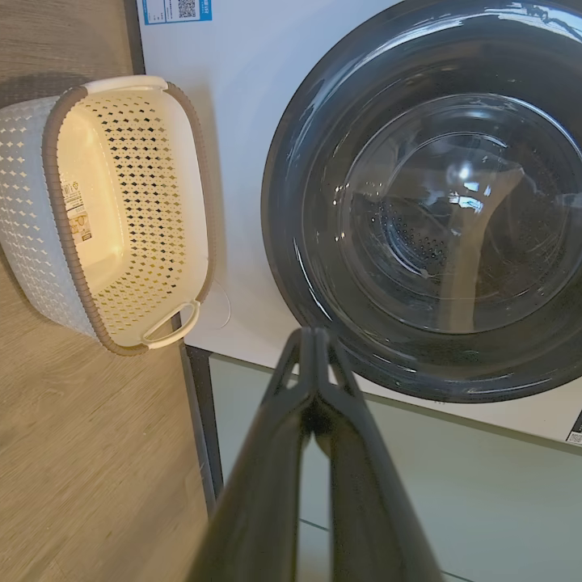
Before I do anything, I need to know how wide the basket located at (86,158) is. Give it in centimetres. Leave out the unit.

25.0

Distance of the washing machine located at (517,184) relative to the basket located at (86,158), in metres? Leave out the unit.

0.574

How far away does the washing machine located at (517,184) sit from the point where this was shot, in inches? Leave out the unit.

19.4

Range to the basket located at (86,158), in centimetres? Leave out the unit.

55.3

